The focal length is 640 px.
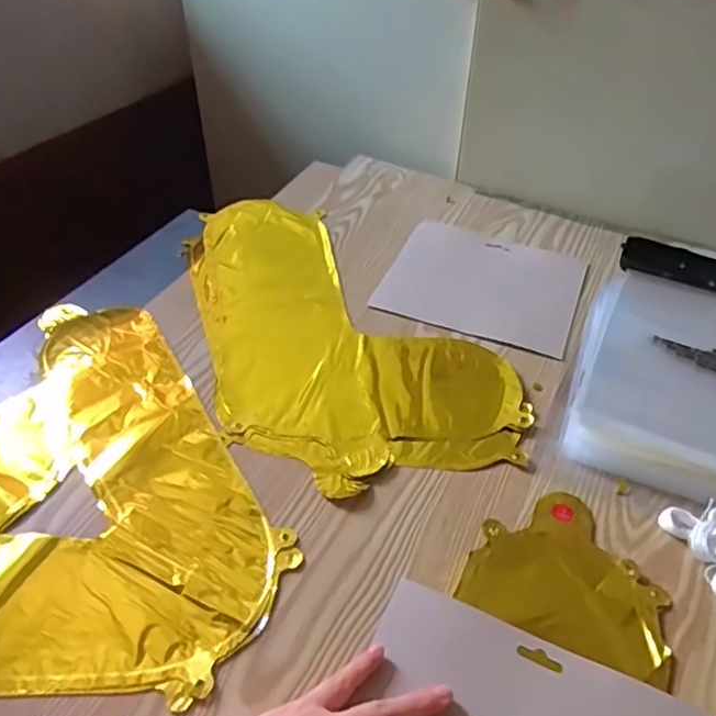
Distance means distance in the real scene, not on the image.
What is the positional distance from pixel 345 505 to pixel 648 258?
1.457 feet

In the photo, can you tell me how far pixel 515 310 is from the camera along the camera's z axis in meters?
0.660

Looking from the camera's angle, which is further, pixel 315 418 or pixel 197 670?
pixel 315 418

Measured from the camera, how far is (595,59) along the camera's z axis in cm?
70.0

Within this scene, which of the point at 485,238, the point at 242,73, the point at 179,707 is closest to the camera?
the point at 179,707

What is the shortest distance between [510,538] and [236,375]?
0.896 ft

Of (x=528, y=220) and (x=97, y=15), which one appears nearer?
(x=528, y=220)

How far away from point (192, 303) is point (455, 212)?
1.120ft

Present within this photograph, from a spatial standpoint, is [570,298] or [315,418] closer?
[315,418]

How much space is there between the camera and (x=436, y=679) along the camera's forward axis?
38.3 centimetres

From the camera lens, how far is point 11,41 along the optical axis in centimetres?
103.0

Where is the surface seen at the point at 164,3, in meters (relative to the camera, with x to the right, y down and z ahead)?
(-0.366, -0.668, 1.205)

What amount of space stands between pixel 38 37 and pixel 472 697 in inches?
46.58

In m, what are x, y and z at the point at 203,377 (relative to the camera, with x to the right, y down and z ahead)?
(-0.139, 0.017, 0.574)

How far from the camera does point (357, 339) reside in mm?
612

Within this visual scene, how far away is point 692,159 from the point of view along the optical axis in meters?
0.716

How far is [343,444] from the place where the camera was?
514mm

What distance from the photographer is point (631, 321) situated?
0.597m

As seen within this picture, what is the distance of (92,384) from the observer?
1.856ft

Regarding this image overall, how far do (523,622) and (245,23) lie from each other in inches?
39.41

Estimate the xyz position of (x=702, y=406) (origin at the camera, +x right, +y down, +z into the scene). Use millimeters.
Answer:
(286, 41, 537)

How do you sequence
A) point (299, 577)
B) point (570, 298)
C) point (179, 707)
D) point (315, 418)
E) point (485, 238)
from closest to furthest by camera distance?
point (179, 707) → point (299, 577) → point (315, 418) → point (570, 298) → point (485, 238)

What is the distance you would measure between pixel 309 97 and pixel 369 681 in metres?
0.996
